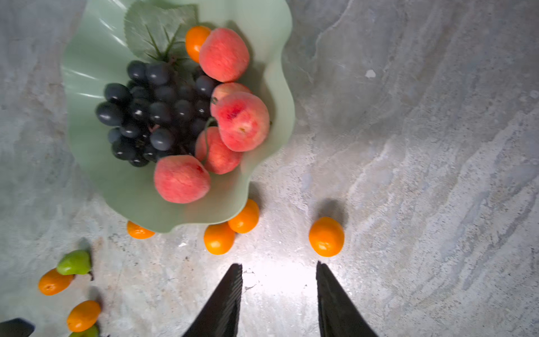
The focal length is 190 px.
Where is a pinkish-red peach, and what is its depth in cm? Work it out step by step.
Location: (180, 174)
Edge pixels: (180, 155), (183, 203)
Apparent span = sqrt((183 - 180)^2 + (203 - 155)^2) = 48 px
Real span ≈ 3.5 cm
Distance = focal length * real span / apparent span = 190 * 3.5 / 48 = 13.9 cm
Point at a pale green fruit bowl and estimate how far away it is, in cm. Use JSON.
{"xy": [98, 55], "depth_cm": 18.7}
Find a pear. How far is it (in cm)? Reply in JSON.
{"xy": [75, 263], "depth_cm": 25.2}
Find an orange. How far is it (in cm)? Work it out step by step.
Location: (326, 234)
Edge pixels: (317, 252), (336, 221)
Apparent span = sqrt((336 - 317)^2 + (252 - 221)^2) = 36 px
Real span ≈ 3.1 cm
Distance = focal length * real span / apparent span = 190 * 3.1 / 36 = 16.4 cm
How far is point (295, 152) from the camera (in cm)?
19.6
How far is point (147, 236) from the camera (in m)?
0.22
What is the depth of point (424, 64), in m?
0.17
